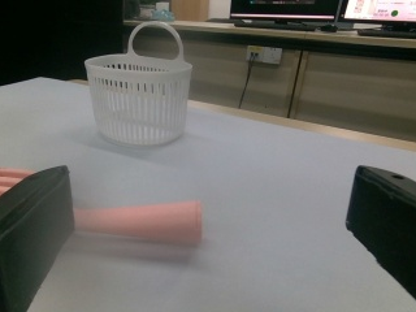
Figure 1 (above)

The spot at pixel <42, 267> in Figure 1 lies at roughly 6.8 cm from the camera.
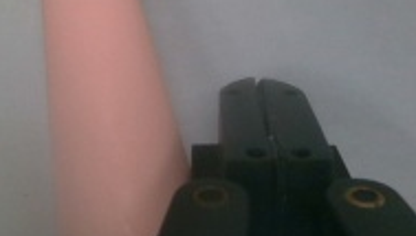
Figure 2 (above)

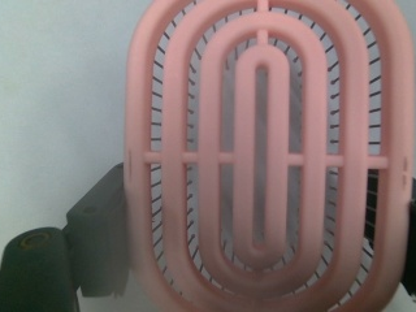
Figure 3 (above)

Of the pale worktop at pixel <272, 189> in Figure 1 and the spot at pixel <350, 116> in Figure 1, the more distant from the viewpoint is the spot at pixel <350, 116> in Figure 1.
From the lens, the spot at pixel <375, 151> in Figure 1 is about 37.6 cm away.
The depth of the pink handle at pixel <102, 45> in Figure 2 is 8.3 cm.
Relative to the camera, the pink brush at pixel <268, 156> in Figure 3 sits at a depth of 6.5 cm.
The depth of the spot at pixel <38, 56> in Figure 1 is 108.9 cm.
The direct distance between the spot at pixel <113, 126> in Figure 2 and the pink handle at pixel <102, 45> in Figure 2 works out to 1.5 cm.
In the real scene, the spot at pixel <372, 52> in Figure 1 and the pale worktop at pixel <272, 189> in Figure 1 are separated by 126.5 cm, point to point.
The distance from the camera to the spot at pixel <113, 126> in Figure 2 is 8.0 cm.
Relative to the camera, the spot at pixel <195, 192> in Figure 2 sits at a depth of 7.1 cm.
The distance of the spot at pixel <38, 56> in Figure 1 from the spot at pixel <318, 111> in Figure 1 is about 131.9 cm.
